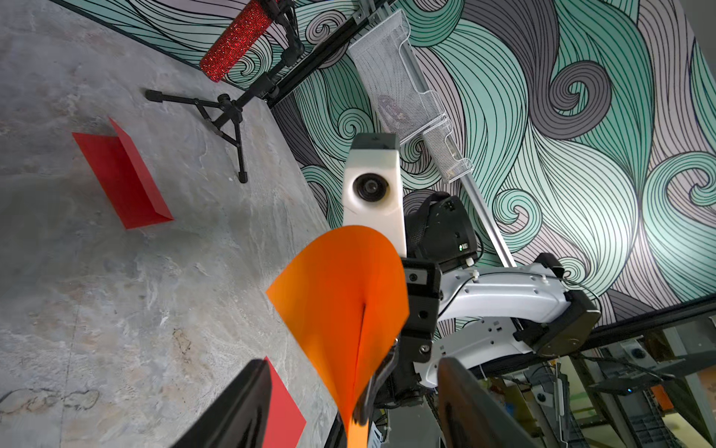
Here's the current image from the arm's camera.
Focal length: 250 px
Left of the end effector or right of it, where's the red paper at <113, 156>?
The lateral correction needed for the red paper at <113, 156> is to the left.
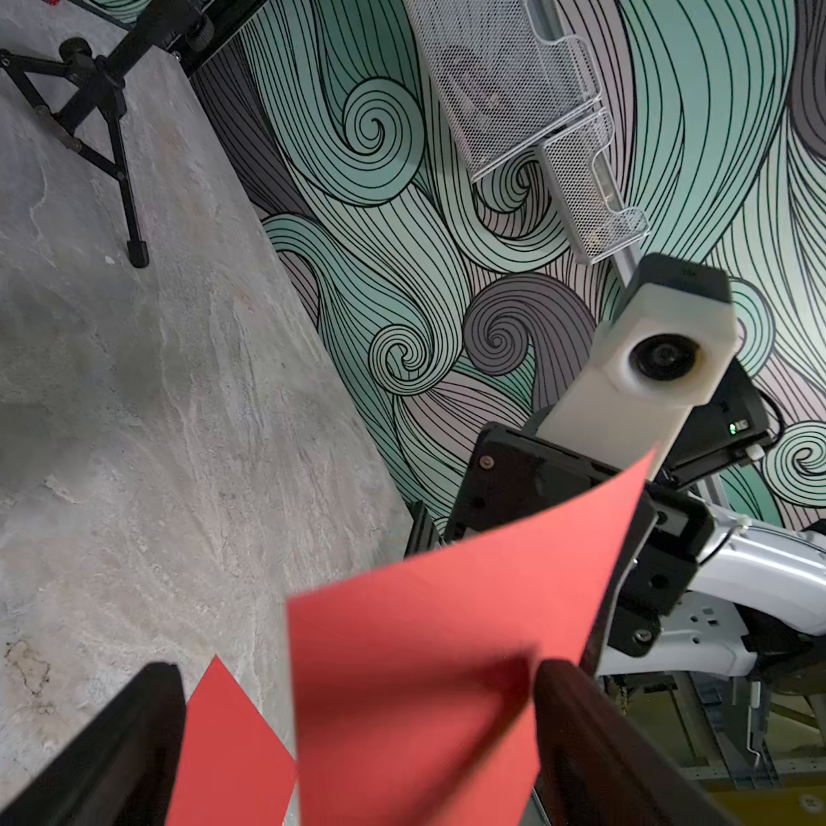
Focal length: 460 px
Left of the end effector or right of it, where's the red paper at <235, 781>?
The lateral correction needed for the red paper at <235, 781> is to the left.
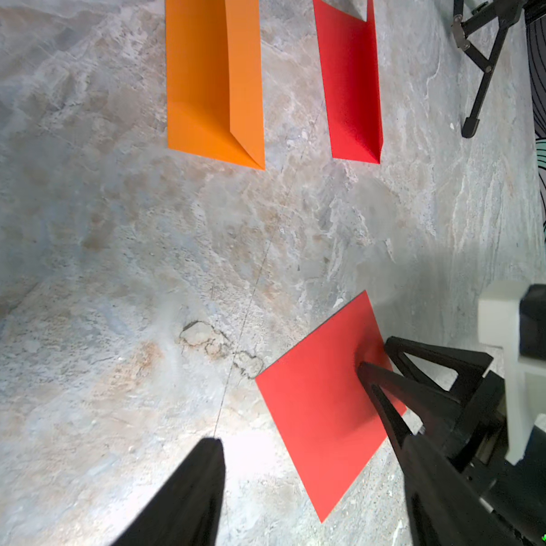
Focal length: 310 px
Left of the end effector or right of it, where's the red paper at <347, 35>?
The lateral correction needed for the red paper at <347, 35> is to the right.
